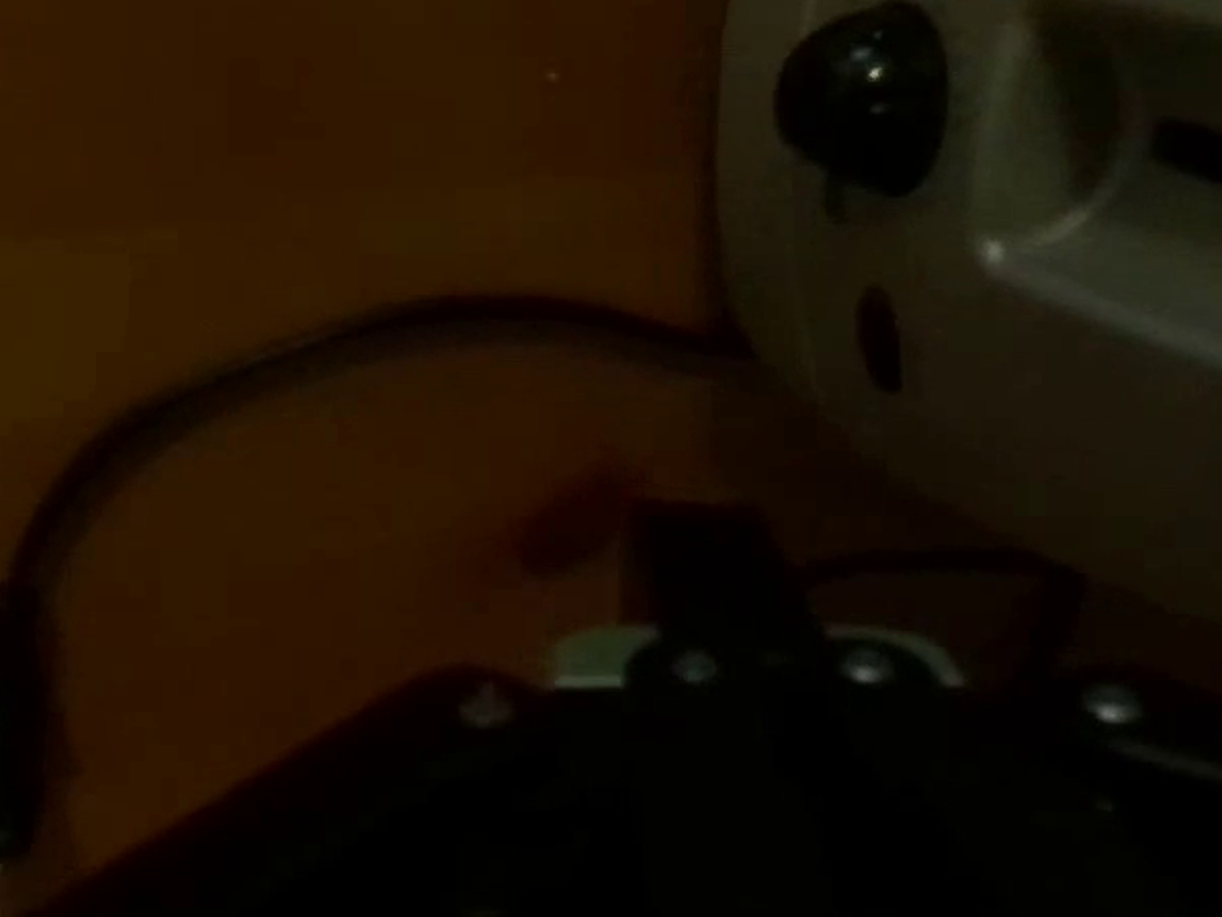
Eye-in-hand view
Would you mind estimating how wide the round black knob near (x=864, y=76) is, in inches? Approx. 0.9 inches.
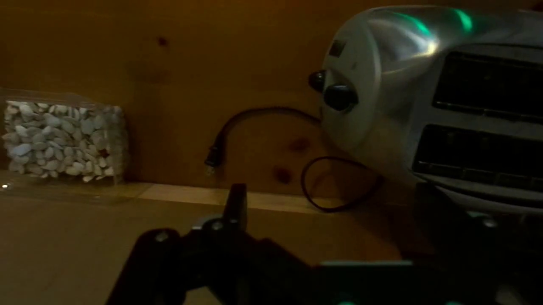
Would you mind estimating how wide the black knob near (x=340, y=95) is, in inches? Approx. 1.0 inches.
